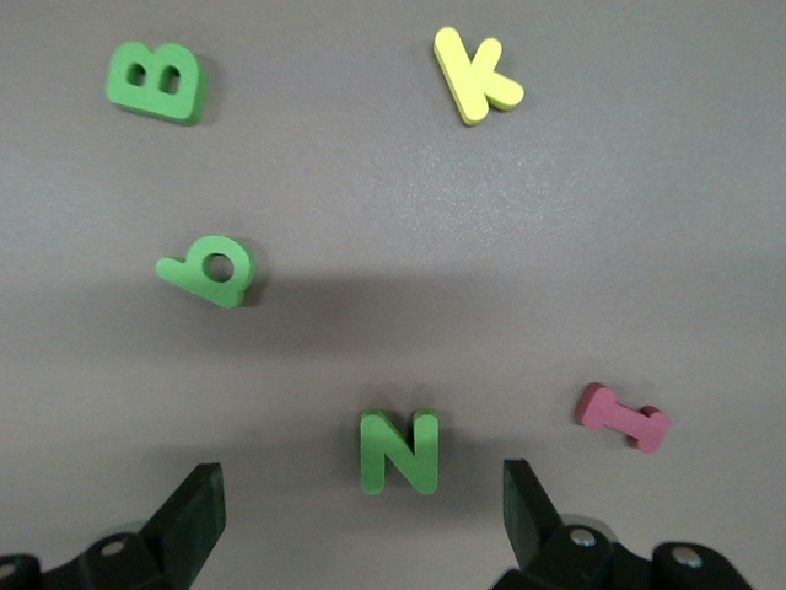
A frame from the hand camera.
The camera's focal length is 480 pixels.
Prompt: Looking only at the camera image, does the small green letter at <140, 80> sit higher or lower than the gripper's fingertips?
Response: Higher.

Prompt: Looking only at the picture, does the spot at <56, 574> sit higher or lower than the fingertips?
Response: Lower.

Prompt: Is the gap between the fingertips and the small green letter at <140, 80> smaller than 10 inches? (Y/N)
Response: Y.

